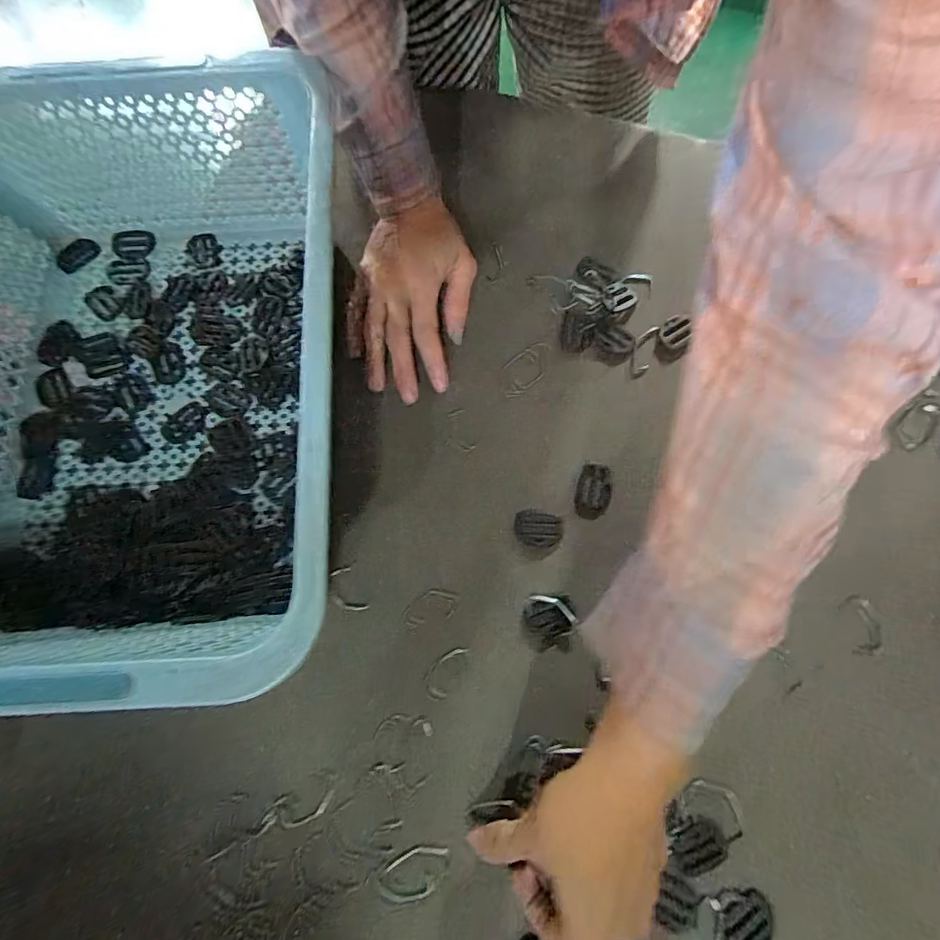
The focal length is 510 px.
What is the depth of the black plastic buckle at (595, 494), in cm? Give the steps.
Edge pixels: (597, 463), (589, 520)
Actual size ≈ 4.1 cm
Apparent size = sqrt((597 - 589)^2 + (520 - 463)^2) = 58 px
Depth = focal length * actual size / apparent size = 510 * 4.1 / 58 = 36.1 cm
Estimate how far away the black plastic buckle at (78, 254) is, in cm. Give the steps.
Edge pixels: (58, 267), (96, 242)
Actual size ≈ 3.8 cm
Apparent size = sqrt((96 - 58)^2 + (267 - 242)^2) = 45 px
Depth = focal length * actual size / apparent size = 510 * 3.8 / 45 = 43.1 cm
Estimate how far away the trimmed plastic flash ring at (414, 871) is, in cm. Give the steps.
Edge pixels: (378, 875), (443, 875)
Actual size ≈ 3.9 cm
Apparent size = 443 - 378 = 65 px
Depth = focal length * actual size / apparent size = 510 * 3.9 / 65 = 30.6 cm
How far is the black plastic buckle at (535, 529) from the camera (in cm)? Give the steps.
Edge pixels: (513, 529), (563, 529)
Actual size ≈ 3.6 cm
Apparent size = 563 - 513 = 50 px
Depth = focal length * actual size / apparent size = 510 * 3.6 / 50 = 36.7 cm
